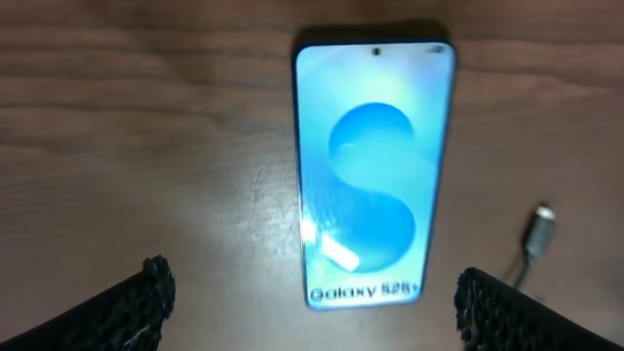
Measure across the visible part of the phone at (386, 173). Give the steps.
Actual size: about 7.3 cm
Edge pixels: (299, 177), (439, 172)
Apparent size = sqrt((439 - 299)^2 + (177 - 172)^2) = 140 px
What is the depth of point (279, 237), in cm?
18.4
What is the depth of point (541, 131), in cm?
17.1
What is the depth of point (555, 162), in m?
0.180
